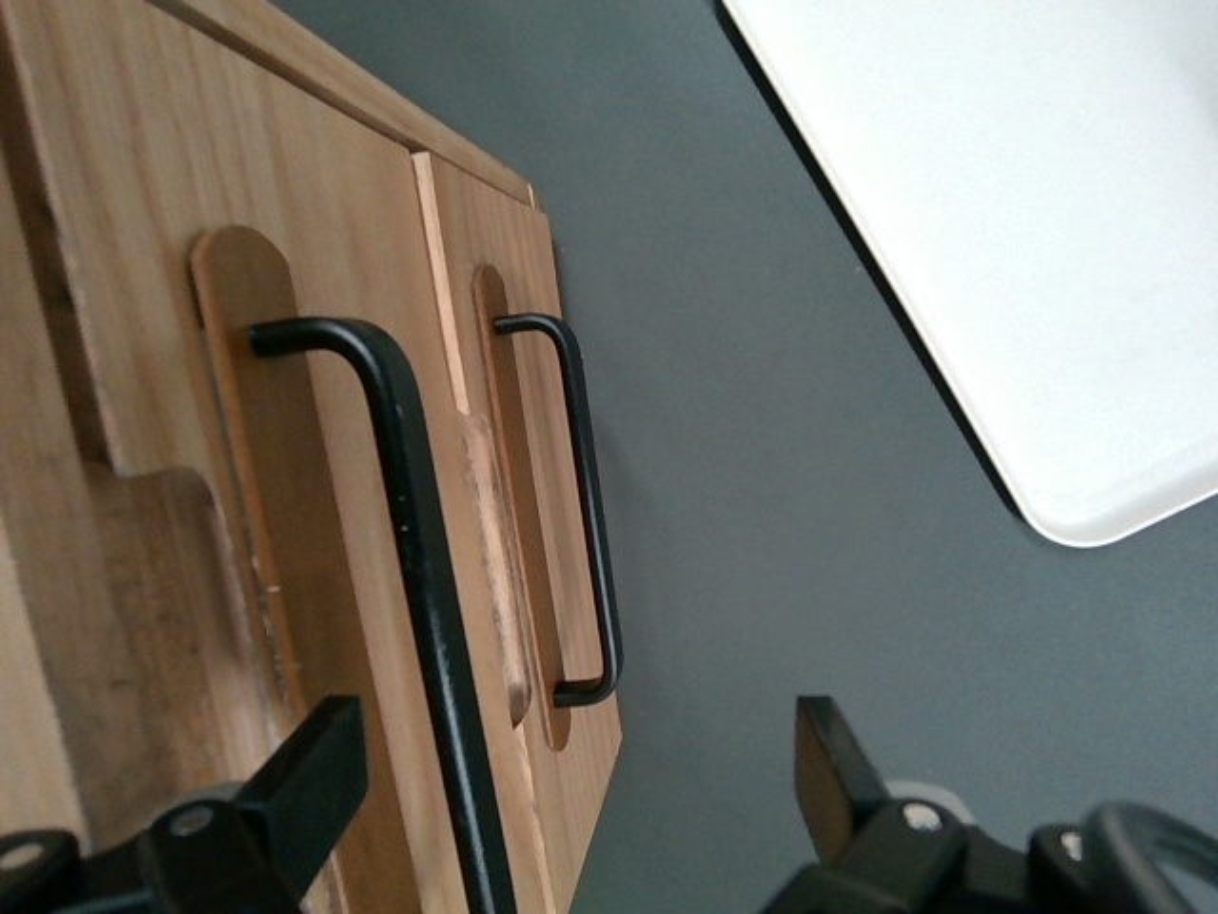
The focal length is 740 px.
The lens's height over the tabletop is 417 millimetres.
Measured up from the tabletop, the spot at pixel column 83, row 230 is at 311 millimetres.
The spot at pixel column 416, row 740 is 248 millimetres above the tabletop.
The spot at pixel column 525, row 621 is 153 millimetres above the tabletop.
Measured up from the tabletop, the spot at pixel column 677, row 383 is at 0 millimetres.
